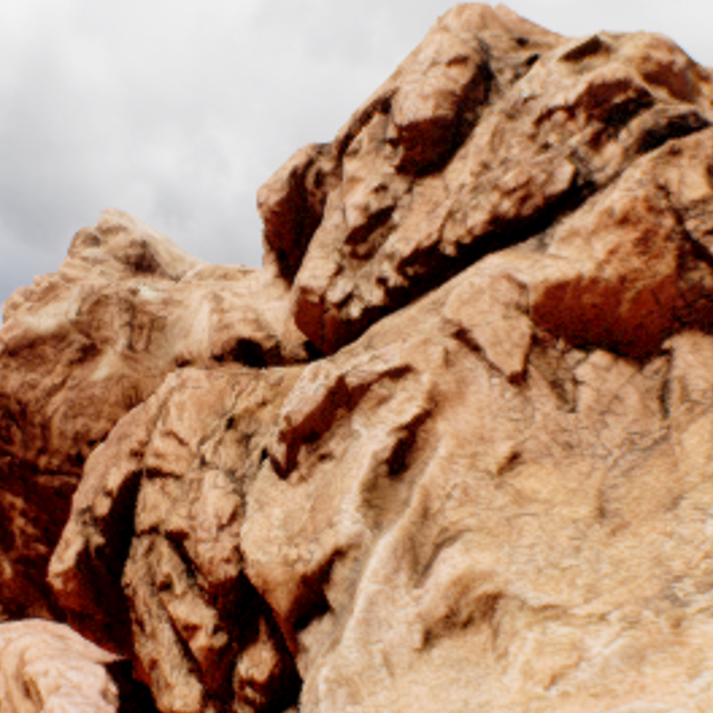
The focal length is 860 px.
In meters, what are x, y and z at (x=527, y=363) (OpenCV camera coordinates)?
(3.48, 0.17, 19.09)

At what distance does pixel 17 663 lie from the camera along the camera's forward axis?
28426 millimetres

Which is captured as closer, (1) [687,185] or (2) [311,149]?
(1) [687,185]

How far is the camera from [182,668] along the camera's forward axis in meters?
19.0

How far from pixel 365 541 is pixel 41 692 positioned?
15939 millimetres

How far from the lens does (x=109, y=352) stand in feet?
102

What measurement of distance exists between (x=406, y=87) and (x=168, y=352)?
1319 cm

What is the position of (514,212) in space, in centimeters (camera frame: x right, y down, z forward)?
(354, -336, 2125)

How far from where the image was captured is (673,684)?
13.7 metres

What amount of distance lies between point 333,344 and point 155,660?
9537 millimetres

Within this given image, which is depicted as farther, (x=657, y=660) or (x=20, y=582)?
(x=20, y=582)

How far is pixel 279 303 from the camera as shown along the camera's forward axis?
30253 mm

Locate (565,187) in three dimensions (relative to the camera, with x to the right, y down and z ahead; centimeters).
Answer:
(472, -392, 2141)

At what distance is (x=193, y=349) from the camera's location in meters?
30.1

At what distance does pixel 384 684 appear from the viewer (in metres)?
13.6

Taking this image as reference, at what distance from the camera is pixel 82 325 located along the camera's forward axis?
32.0 metres

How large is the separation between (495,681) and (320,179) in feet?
65.7

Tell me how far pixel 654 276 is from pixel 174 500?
11.9 meters

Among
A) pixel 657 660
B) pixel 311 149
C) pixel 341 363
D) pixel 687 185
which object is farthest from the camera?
pixel 311 149

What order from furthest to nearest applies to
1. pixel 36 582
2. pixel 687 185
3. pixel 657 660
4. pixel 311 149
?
pixel 36 582
pixel 311 149
pixel 687 185
pixel 657 660

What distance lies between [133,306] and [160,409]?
36.1 ft

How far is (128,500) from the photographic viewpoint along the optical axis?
2162 cm

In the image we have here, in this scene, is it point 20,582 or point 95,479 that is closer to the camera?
point 95,479
